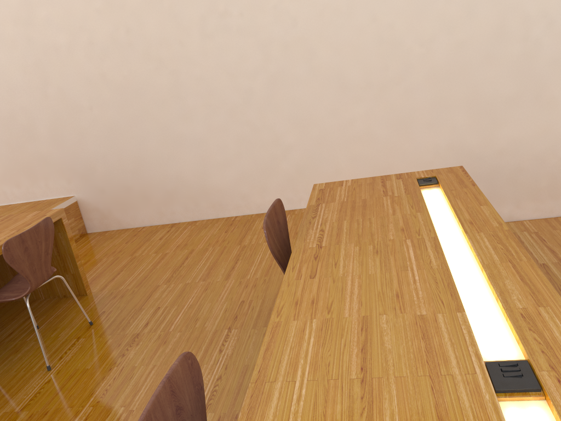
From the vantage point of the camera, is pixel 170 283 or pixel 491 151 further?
pixel 491 151

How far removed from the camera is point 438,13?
3495 millimetres

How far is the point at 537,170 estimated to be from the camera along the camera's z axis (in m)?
3.75

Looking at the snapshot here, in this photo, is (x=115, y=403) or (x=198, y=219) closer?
(x=115, y=403)

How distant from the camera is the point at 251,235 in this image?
3744 mm

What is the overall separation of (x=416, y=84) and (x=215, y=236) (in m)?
1.95

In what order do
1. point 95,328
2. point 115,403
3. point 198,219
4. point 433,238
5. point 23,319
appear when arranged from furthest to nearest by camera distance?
point 198,219 → point 23,319 → point 95,328 → point 115,403 → point 433,238

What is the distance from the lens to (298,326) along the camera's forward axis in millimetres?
1313

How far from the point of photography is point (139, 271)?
347 centimetres

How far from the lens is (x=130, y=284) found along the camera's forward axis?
327cm

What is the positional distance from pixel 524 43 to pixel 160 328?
3130 mm

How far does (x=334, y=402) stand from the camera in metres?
1.02

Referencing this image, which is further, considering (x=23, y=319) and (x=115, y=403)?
(x=23, y=319)

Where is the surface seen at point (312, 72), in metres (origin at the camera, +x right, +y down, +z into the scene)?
(0.24, -1.07, 3.77)

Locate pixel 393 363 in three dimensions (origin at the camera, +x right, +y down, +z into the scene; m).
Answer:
(0.26, 0.35, 1.10)

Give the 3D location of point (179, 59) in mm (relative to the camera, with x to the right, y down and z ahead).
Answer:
(-811, -1211, 3897)

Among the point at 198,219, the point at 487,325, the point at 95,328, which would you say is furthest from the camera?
the point at 198,219

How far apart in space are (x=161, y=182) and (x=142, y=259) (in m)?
0.86

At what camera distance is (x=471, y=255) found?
1567mm

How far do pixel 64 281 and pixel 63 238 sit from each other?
1.70ft

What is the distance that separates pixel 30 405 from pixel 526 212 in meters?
3.62

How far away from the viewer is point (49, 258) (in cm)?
257

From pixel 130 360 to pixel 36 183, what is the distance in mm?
2763
